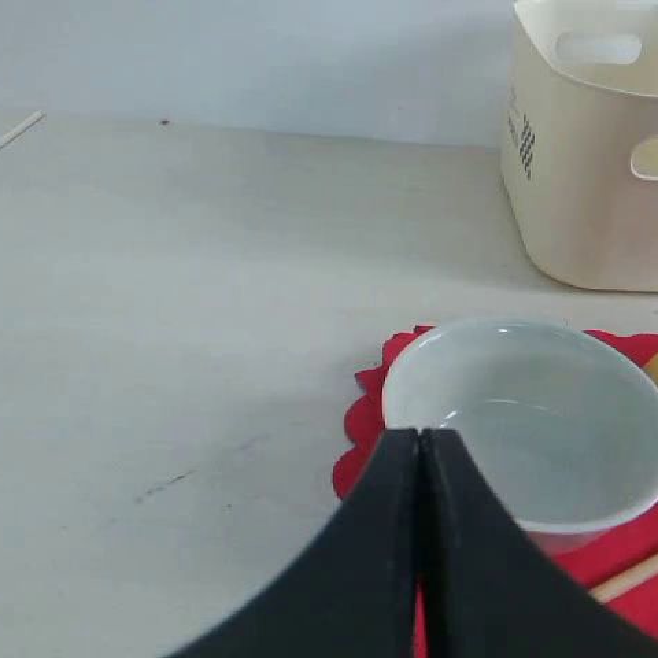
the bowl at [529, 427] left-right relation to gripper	right
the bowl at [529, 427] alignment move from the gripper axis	0.06 m right and 0.11 m down
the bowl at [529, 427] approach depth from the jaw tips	0.20 m
